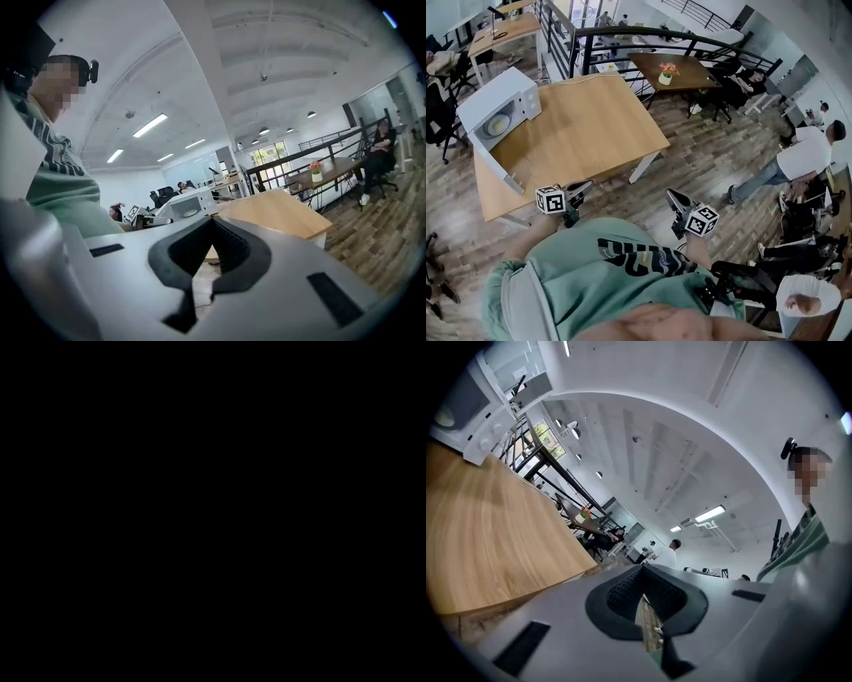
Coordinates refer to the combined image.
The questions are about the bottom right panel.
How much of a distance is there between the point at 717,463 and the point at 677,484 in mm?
1649

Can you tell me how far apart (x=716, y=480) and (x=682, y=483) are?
121.8 cm

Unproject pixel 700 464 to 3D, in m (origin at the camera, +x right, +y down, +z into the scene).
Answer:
(1.533, -1.278, 2.201)

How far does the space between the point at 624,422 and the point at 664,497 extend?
3516mm

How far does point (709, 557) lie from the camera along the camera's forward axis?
3117 mm

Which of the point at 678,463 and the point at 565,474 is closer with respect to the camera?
the point at 565,474

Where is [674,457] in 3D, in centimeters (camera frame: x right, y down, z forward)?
(101.7, -169.1, 269.5)

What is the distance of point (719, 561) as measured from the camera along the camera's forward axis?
2.580 meters

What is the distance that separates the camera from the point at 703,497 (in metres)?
2.861

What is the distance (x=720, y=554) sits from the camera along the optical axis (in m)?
2.782

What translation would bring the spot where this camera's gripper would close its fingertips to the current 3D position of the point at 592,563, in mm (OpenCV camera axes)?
(-330, 280, 494)

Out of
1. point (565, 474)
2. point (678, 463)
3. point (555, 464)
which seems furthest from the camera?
point (678, 463)

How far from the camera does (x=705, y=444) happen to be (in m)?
0.781

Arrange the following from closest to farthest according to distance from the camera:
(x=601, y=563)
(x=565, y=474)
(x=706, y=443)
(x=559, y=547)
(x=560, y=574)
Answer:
(x=560, y=574)
(x=559, y=547)
(x=706, y=443)
(x=565, y=474)
(x=601, y=563)

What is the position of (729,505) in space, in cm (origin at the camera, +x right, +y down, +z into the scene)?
(243.7, -23.8, 224.4)

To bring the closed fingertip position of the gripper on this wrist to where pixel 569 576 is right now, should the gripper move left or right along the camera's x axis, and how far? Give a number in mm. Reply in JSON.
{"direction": "left", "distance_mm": 312}

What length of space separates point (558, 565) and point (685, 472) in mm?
3332

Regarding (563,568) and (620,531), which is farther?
(620,531)

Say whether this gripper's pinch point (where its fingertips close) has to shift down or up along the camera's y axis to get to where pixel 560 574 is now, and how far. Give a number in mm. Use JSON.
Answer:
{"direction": "down", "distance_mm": 189}

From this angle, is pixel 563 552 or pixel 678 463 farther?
pixel 678 463

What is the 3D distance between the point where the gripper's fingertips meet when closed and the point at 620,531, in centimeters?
299.1

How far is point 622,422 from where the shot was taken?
2.898m

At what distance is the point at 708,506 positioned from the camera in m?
2.932

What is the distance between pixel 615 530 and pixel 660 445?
2976 mm

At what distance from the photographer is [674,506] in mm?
4684

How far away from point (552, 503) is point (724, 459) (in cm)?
166.2

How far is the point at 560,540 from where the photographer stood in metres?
0.482
